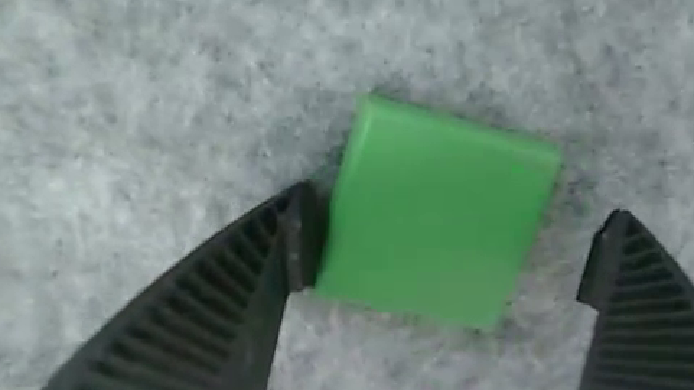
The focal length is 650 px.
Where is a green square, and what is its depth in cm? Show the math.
Location: (439, 200)
Edges: (335, 192), (530, 243)
Span in the image = √((530 − 335)² + (243 − 192)²) = 202 px
Real span ≈ 3.6 cm
Depth = focal length × real span / span in the image = 650 × 3.6 / 202 = 11.6 cm
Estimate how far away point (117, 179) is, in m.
0.113
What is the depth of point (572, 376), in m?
0.133
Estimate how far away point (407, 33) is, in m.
0.112
